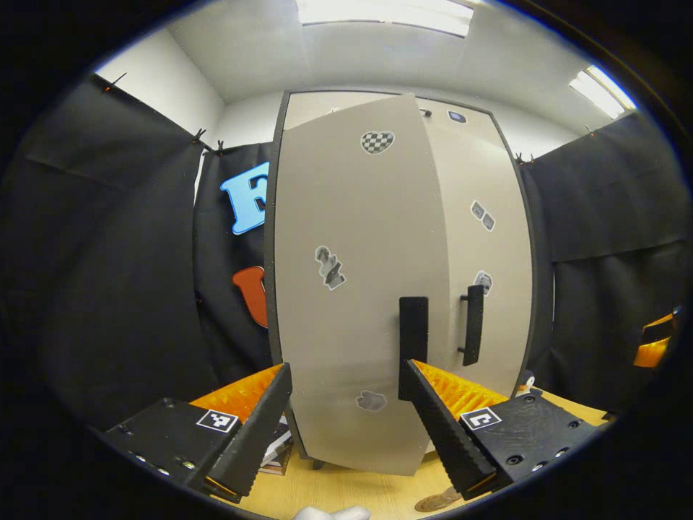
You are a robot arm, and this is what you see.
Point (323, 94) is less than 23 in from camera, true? Yes
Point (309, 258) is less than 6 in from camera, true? No
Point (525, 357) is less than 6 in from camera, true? No
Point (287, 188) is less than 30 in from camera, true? Yes
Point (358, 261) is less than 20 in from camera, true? Yes
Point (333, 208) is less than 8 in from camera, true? No
